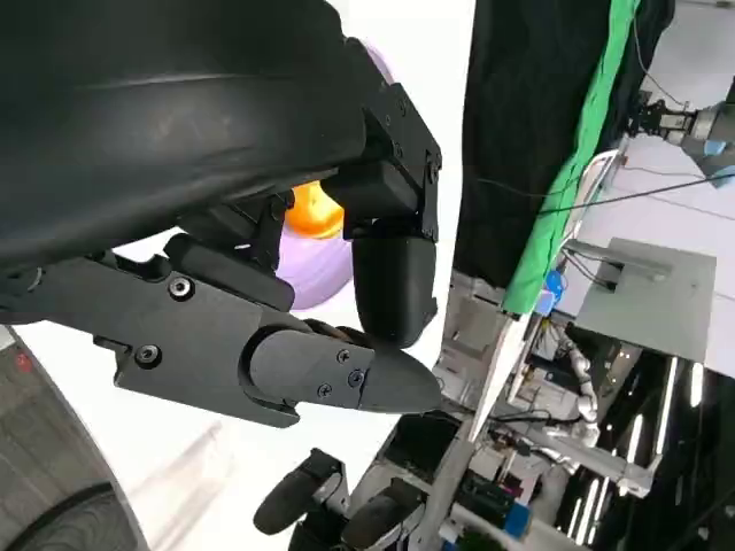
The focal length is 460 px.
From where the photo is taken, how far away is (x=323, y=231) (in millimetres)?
327

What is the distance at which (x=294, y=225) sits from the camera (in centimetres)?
31.6
